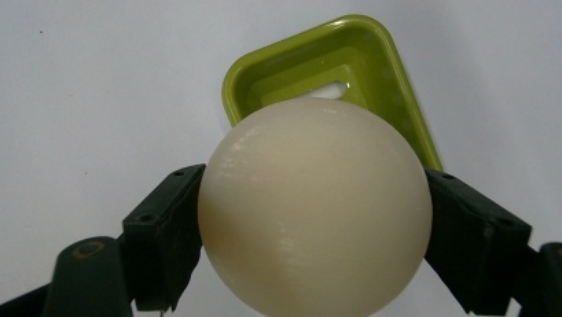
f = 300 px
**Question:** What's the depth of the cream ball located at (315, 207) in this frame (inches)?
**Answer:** 3.0

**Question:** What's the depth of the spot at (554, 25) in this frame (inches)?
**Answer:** 7.2

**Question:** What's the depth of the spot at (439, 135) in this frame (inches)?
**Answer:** 7.3

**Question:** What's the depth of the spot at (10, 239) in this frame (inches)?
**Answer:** 7.7

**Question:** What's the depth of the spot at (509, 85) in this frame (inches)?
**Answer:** 7.2

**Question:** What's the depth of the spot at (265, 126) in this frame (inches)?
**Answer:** 3.1

